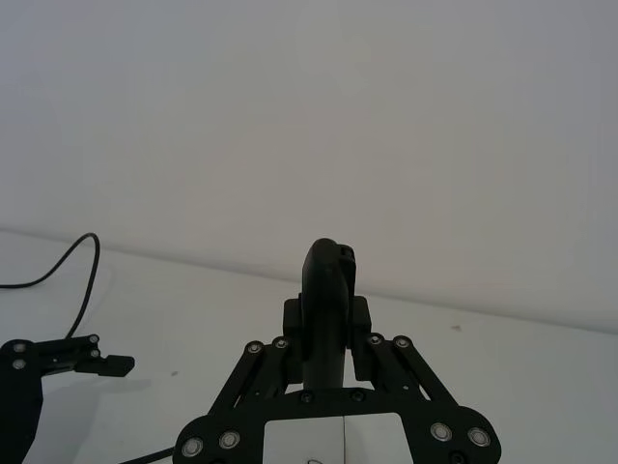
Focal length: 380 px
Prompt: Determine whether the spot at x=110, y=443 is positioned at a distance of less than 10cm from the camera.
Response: Nope

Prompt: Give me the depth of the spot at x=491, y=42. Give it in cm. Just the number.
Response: 33.4

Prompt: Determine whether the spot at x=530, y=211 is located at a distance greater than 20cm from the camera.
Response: Yep

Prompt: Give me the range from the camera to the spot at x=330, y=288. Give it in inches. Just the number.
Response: 5.7

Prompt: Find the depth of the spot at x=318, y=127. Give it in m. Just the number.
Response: 0.398

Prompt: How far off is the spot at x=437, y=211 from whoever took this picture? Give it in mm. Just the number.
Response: 400

